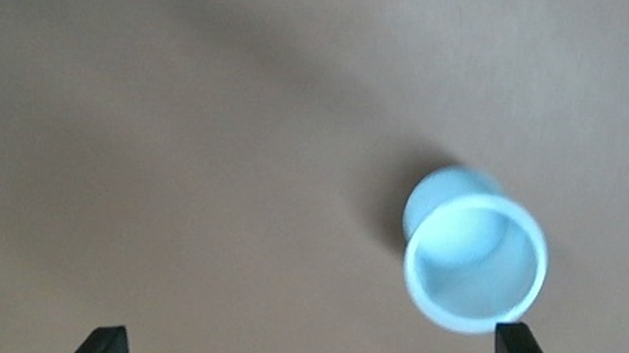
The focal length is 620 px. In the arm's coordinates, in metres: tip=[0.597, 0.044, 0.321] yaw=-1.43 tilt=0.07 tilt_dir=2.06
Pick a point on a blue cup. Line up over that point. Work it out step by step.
Blue cup: pixel (475, 259)
Spot straight below the gripper: (363, 126)
Offset right in the image ≈ 0.087 m
Offset up in the image ≈ -0.105 m
Image right, in the arm's axes = (cos(yaw), sin(yaw)) = (cos(-1.43), sin(-1.43)) = (0.140, -0.990)
Image up, in the arm's axes = (-sin(yaw), cos(yaw)) = (0.990, 0.140)
Move = offset right × image right + offset up × image up = 0.087 × (0.140, -0.990) + (-0.105) × (0.990, 0.140) = (-0.092, -0.101) m
Target = tip + move = (0.597, 0.044) + (-0.092, -0.101) = (0.505, -0.057) m
Distance to move = √((-0.092)² + (-0.101)²) = 0.137 m
Lined up to begin with (within 0.02 m)? 0.137 ≥ 0.02, so no
